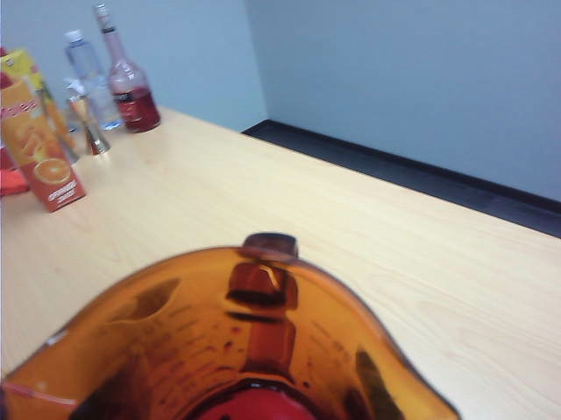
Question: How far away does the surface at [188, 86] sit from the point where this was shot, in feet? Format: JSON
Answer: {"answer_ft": 7.1}

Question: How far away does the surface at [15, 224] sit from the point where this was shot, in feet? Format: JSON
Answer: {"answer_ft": 2.4}

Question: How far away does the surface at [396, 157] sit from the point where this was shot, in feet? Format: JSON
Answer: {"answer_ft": 6.7}

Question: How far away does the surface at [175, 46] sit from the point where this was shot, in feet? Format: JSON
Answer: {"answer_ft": 6.6}

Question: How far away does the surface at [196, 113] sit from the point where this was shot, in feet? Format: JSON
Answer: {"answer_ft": 7.4}

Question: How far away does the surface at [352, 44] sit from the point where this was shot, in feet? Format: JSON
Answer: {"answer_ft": 6.0}

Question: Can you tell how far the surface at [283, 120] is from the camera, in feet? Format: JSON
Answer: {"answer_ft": 8.3}

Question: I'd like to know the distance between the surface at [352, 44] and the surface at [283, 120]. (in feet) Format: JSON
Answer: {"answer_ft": 2.5}

